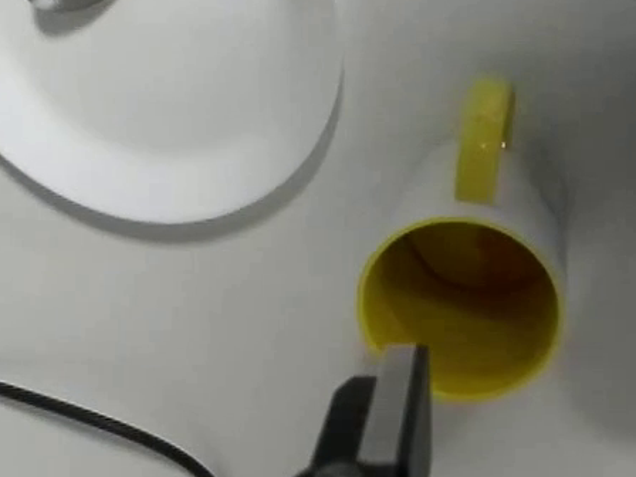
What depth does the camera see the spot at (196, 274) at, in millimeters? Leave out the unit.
505
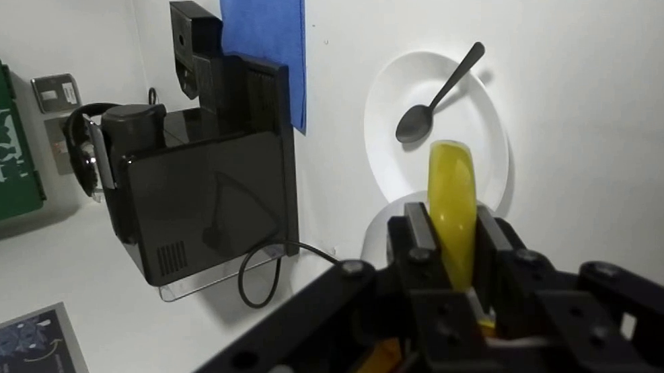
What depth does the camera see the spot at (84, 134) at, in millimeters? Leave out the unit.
989
